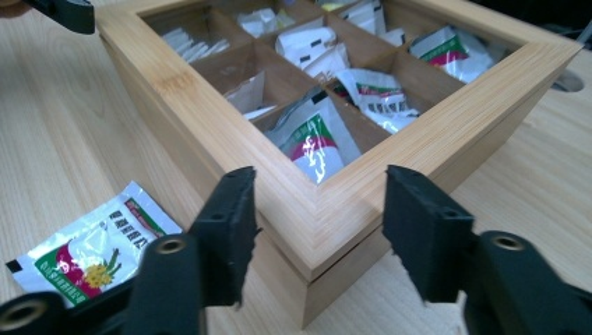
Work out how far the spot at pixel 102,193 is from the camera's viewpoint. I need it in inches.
8.6
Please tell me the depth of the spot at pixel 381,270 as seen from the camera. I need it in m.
0.186
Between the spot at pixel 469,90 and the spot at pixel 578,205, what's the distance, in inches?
5.6
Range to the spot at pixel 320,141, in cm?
16.5
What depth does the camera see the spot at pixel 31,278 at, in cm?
17.5
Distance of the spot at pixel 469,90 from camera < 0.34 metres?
yep
